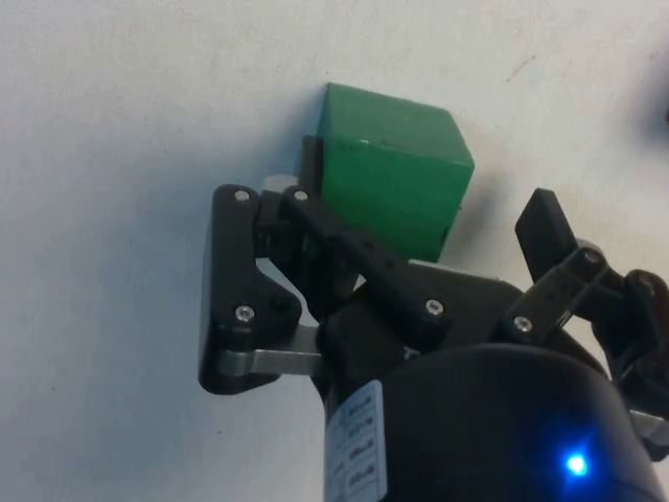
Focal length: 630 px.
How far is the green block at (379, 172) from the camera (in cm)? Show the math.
Real size ≈ 4.8 cm
Edge pixels: (324, 159), (464, 192)
Apparent size = √((464 - 324)² + (192 - 159)²) = 144 px
Distance from the camera = focal length × real size / apparent size = 630 × 4.8 / 144 = 21.0 cm
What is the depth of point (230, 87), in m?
0.247
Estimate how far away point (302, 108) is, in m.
0.252
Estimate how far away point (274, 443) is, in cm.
36.6
